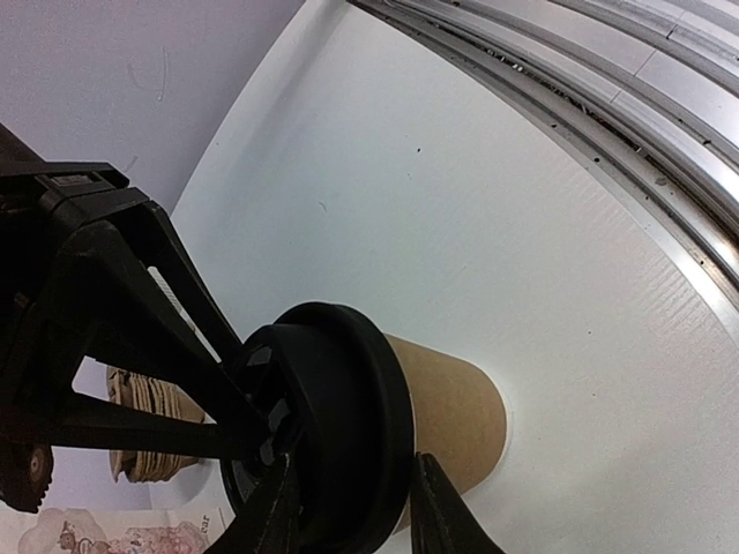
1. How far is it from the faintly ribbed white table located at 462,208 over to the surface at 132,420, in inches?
Around 7.3 inches
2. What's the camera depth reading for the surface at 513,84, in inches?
Around 8.5 inches
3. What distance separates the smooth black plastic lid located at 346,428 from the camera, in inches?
Around 3.6 inches
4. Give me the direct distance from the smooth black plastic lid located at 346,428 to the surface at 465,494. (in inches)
Around 4.5 inches
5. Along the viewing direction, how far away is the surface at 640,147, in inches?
Around 5.8 inches
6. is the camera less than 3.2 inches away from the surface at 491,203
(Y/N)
N
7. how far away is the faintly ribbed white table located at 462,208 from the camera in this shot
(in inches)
Around 8.3 inches
